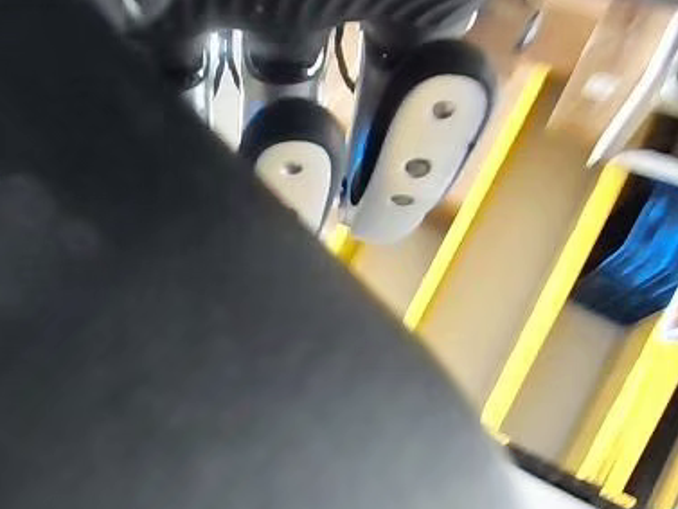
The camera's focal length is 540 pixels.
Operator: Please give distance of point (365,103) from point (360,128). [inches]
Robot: Around 0.2 in
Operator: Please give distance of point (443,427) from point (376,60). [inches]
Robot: Around 2.1 in
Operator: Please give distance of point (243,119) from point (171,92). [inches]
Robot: Around 2.1 in
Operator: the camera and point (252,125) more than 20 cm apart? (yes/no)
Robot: No
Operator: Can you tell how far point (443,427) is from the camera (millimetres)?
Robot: Around 65 mm
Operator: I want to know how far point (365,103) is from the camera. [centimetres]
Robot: Around 9.2 cm
